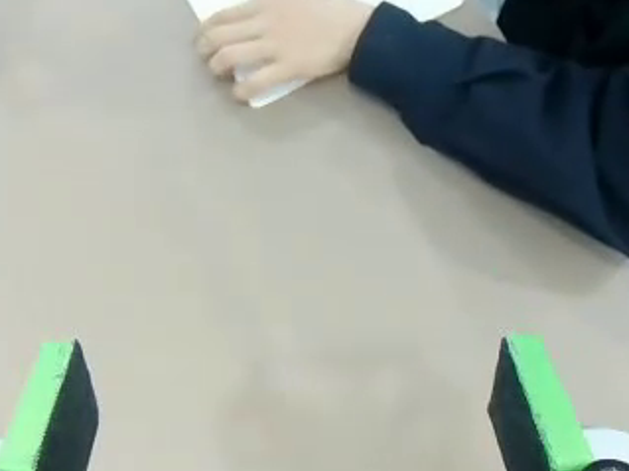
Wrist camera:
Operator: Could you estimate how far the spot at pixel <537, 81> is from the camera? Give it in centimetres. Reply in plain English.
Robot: From the viewpoint of this photo, the spot at pixel <537, 81> is 48.4 centimetres away.
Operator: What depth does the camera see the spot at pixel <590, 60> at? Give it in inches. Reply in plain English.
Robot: The estimated depth of the spot at pixel <590, 60> from the camera is 21.2 inches.
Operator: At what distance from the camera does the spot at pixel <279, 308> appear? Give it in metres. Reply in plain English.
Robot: In camera coordinates, the spot at pixel <279, 308> has a depth of 0.527 metres.
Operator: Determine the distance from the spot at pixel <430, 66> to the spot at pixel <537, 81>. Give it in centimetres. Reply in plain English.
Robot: The spot at pixel <430, 66> and the spot at pixel <537, 81> are 8.0 centimetres apart.
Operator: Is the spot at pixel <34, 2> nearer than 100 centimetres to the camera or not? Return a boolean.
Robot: True
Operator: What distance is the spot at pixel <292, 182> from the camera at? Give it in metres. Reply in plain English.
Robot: Measured from the camera, the spot at pixel <292, 182> is 0.551 metres away.
